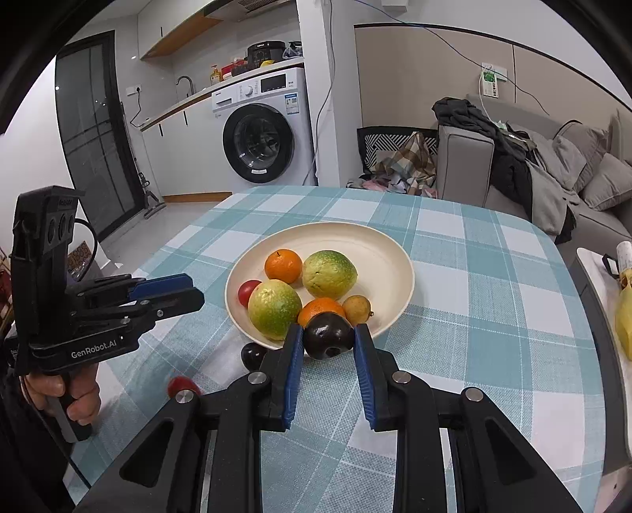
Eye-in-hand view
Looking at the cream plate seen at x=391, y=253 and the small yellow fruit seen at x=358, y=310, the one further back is the cream plate.
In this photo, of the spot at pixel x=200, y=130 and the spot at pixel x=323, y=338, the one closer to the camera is the spot at pixel x=323, y=338.
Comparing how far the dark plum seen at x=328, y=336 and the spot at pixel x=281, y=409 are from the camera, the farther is the dark plum seen at x=328, y=336.
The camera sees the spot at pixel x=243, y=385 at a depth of 7cm.
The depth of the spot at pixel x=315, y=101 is 107cm.
